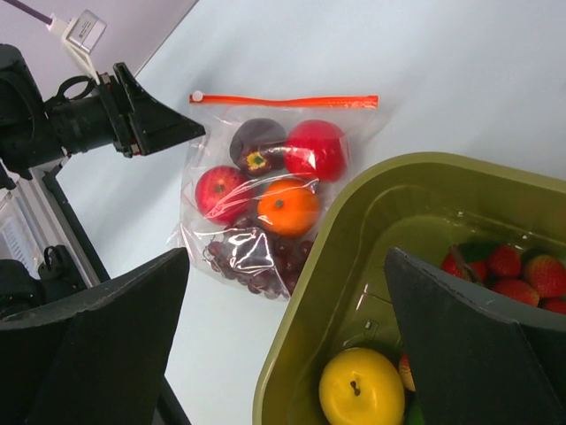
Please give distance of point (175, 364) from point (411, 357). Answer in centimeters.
~45.0 cm.
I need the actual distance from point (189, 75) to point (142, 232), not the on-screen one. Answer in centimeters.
~27.2 cm.
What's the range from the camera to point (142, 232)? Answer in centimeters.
~56.0 cm.
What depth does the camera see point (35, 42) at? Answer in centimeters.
~58.5 cm.
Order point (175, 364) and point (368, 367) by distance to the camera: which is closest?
Point (368, 367).
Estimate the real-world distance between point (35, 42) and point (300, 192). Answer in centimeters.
~52.5 cm.
